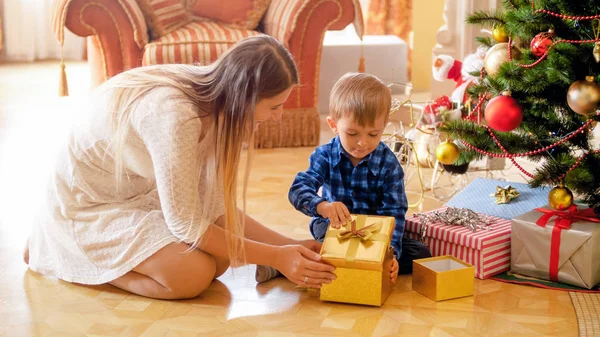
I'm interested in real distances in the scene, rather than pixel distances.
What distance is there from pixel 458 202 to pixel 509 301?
1.72ft

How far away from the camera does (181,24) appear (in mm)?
3648

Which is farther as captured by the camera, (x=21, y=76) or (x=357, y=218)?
(x=21, y=76)

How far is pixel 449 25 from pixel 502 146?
1.80 metres

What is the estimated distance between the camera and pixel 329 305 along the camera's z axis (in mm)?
1957

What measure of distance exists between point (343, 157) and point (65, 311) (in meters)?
0.82

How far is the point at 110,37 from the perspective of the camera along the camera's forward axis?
3.41 m

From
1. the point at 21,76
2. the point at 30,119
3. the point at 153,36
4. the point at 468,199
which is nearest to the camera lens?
the point at 468,199

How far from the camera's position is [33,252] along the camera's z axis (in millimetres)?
2135

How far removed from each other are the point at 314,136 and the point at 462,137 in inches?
55.2

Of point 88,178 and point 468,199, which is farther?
point 468,199

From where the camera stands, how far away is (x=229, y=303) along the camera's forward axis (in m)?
1.96

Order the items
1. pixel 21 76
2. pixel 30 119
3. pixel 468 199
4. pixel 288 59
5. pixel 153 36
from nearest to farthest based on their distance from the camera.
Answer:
pixel 288 59, pixel 468 199, pixel 153 36, pixel 30 119, pixel 21 76

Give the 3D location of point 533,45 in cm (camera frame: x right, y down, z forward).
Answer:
(62, -33, 214)

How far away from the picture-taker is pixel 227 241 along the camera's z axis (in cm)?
187

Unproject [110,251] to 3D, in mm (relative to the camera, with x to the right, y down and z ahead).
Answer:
(-463, 203, 1968)

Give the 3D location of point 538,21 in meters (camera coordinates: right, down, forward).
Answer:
(0.62, -0.38, 2.11)

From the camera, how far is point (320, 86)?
14.3 ft

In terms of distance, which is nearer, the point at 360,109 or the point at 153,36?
the point at 360,109

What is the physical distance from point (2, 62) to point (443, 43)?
3694 mm

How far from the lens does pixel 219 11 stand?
377 centimetres

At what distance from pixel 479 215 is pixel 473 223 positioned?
89 mm

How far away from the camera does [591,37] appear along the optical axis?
6.68 feet
